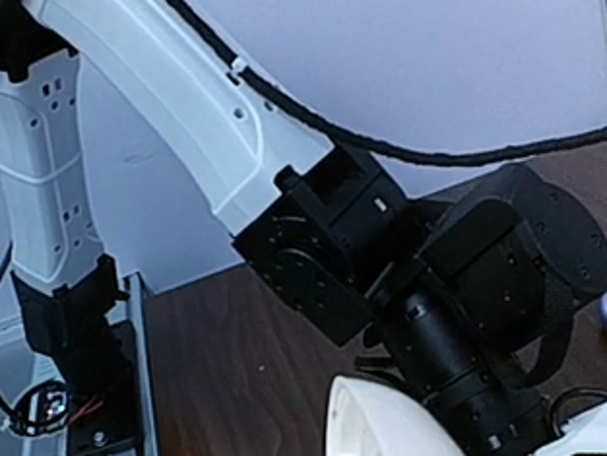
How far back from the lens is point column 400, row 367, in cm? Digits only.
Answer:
32.7
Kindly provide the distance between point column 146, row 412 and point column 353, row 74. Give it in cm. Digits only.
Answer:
45.1
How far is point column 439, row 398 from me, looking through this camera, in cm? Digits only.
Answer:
30.6
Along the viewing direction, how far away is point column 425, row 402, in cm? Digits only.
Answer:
31.3
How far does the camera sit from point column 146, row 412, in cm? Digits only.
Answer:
54.6
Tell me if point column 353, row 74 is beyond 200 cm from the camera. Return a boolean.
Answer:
false
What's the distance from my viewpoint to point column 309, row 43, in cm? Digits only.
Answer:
73.9
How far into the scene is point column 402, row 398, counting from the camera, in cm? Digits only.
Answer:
8.2
